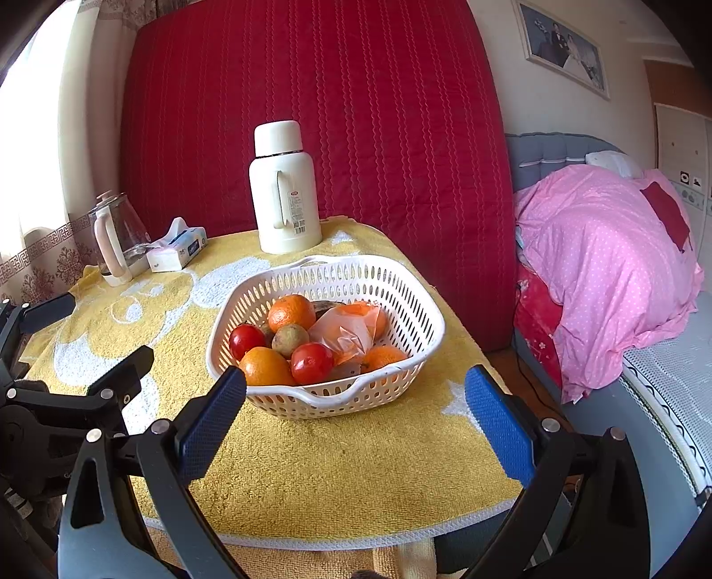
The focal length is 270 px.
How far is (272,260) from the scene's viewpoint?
0.45m

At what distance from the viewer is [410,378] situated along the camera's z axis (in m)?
0.17

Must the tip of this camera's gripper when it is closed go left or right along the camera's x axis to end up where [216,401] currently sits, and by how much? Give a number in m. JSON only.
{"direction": "left", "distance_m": 0.049}

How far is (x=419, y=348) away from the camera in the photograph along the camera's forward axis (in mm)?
202

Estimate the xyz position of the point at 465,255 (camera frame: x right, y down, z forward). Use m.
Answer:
(0.461, -0.147, 1.046)

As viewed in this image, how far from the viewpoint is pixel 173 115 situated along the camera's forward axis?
0.79 m

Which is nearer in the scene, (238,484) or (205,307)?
(238,484)

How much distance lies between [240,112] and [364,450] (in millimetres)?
1138

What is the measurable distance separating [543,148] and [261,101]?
1457 mm

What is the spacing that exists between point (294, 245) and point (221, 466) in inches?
15.58

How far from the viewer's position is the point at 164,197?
0.90 m

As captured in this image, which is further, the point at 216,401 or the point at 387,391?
the point at 387,391

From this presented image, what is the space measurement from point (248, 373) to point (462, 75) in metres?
1.32

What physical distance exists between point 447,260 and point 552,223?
0.52m

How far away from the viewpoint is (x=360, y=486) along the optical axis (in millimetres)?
140

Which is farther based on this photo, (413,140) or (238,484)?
(413,140)

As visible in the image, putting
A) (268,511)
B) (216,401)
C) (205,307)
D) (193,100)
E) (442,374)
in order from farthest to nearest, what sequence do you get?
(193,100)
(205,307)
(442,374)
(268,511)
(216,401)

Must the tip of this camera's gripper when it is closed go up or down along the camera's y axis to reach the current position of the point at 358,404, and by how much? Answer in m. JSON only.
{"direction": "down", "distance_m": 0.040}

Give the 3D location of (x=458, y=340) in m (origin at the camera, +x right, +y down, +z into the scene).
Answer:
(0.109, 0.051, 0.265)

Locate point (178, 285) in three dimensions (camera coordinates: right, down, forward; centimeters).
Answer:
(-29.8, -1.1, 40.0)

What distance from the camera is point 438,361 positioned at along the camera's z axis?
0.789 ft

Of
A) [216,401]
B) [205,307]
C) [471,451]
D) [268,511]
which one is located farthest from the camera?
[205,307]

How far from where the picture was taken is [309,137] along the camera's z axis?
2.945ft

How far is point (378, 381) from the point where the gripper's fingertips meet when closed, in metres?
0.03

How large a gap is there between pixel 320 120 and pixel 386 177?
33.9 cm

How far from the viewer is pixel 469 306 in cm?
111.1

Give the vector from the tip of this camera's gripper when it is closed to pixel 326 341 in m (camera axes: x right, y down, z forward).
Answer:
(-0.020, -0.001, 0.062)
